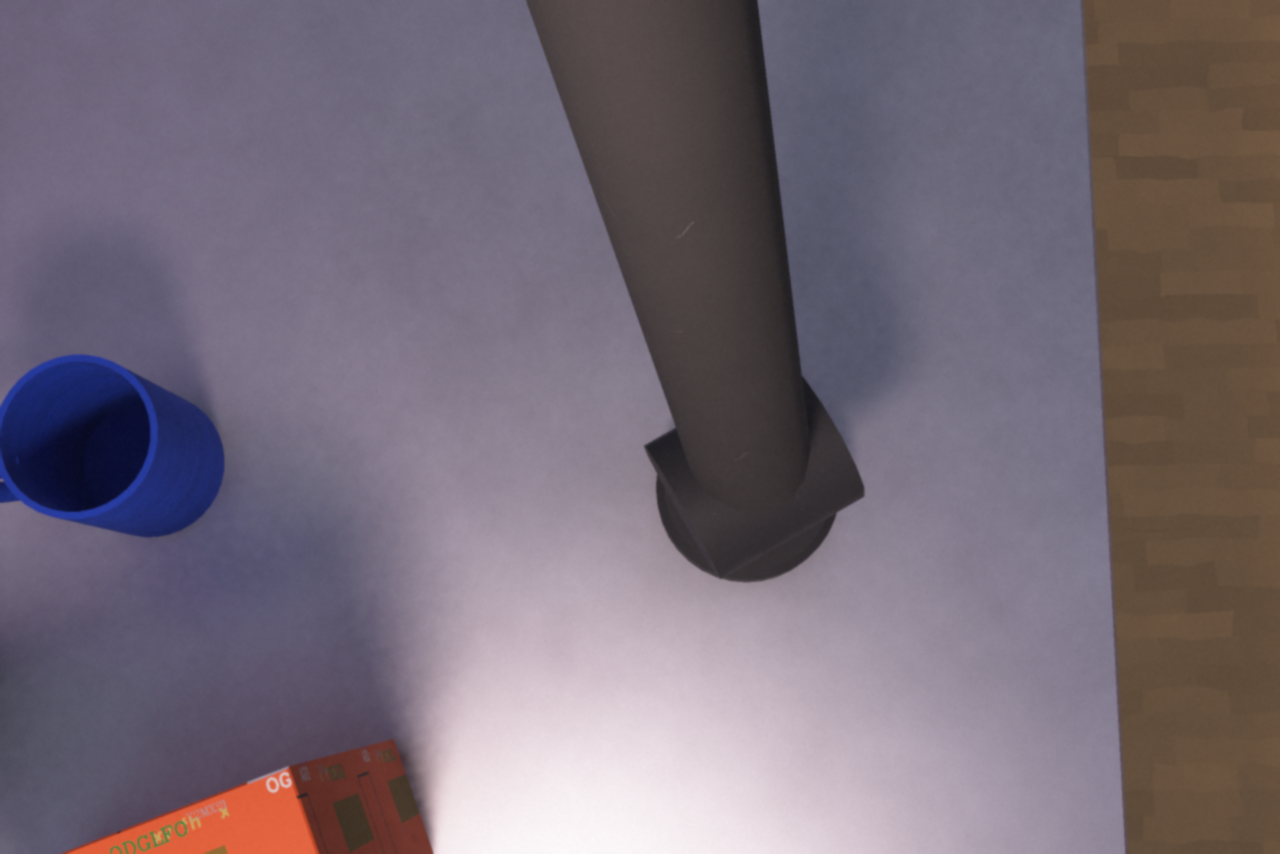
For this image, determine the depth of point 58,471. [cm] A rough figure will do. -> 78
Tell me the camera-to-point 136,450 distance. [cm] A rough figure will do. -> 81
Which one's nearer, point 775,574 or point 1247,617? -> point 775,574
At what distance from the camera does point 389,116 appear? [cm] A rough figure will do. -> 84
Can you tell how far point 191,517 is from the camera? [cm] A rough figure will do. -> 80
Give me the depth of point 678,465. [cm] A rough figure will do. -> 68
